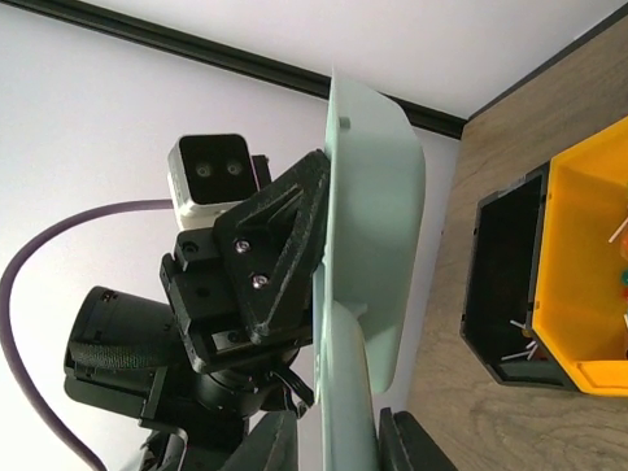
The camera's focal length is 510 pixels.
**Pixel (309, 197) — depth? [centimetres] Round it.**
21cm

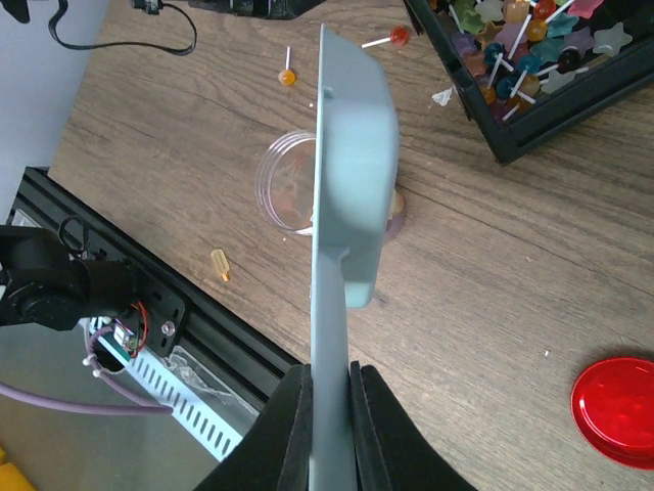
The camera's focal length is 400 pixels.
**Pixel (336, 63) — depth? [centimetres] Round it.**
13cm

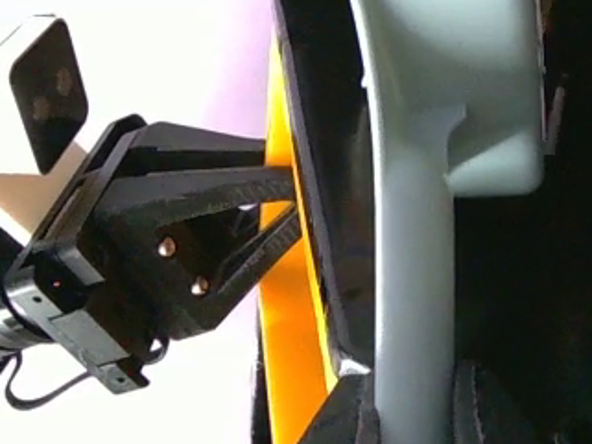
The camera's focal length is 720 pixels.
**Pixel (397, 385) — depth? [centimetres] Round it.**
8cm

